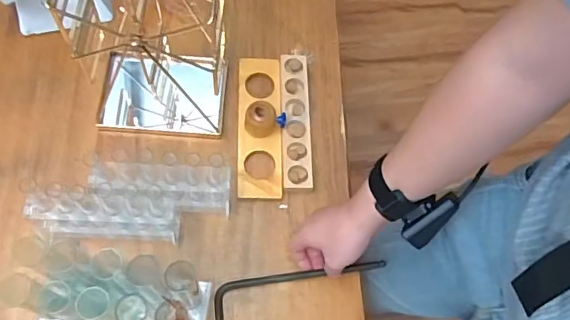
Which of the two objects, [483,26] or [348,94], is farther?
[483,26]

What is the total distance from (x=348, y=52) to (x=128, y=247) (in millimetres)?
1222

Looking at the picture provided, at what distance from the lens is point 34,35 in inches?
32.03

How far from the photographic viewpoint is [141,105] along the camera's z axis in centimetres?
94.2

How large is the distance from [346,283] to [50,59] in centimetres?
59.4

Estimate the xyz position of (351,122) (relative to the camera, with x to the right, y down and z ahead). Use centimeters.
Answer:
(20.9, -11.9, 161.4)

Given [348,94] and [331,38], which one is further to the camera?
[348,94]

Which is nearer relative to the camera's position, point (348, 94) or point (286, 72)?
point (286, 72)

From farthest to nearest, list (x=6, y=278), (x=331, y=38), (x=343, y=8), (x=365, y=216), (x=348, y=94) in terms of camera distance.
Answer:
(x=343, y=8)
(x=348, y=94)
(x=331, y=38)
(x=6, y=278)
(x=365, y=216)

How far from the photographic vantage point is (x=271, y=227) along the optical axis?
730 mm

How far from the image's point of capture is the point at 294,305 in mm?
683

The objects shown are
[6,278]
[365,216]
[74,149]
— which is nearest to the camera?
[365,216]

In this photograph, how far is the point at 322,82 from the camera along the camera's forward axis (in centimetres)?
82.8

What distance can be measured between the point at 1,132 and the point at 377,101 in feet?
3.874

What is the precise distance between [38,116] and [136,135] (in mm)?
149

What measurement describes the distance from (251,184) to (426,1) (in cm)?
144.3

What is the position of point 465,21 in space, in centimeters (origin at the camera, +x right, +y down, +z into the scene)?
(66.1, -50.6, 187.6)

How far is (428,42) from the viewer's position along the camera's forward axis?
1.824 m

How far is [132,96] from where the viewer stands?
2.960 feet

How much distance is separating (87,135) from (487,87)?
558mm

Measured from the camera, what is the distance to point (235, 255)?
0.706 m

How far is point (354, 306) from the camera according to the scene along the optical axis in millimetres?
686

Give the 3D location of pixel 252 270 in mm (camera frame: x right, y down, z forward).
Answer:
(-45, 153, 708)
